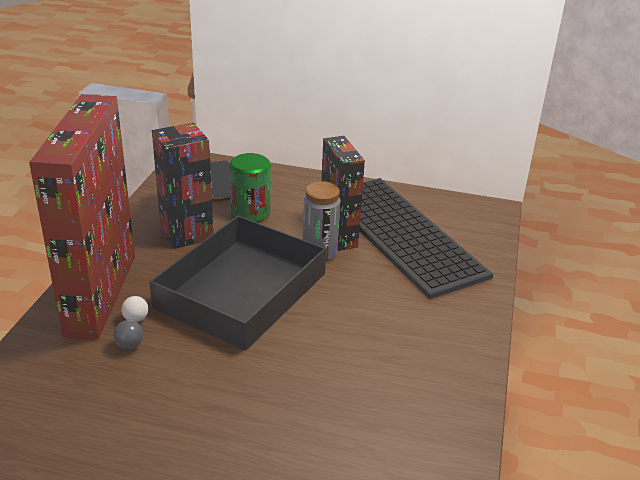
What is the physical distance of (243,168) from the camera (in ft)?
4.57

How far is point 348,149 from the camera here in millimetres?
1324

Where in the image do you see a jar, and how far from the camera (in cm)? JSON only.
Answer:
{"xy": [322, 216], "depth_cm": 129.7}

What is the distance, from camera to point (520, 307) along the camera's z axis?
2423mm

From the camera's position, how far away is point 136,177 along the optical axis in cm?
276.4

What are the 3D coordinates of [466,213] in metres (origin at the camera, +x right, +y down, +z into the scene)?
(0.280, -0.051, 1.504)

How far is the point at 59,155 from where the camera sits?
1.02m

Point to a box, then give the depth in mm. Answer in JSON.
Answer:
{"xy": [348, 183], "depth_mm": 1310}

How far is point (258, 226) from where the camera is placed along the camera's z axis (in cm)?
135.1

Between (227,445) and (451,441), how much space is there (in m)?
0.29

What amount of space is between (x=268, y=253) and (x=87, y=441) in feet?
1.56

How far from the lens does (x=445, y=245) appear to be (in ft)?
4.53

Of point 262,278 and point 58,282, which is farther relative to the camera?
point 262,278

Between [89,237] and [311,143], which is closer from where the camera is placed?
[89,237]

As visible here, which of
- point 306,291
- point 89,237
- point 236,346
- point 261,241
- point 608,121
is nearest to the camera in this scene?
point 89,237

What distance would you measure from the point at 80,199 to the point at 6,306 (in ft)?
4.75

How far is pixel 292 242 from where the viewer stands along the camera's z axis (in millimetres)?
1327

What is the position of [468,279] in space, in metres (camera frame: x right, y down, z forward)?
(0.246, 0.065, 1.305)

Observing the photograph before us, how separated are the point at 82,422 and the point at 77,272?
0.21 meters
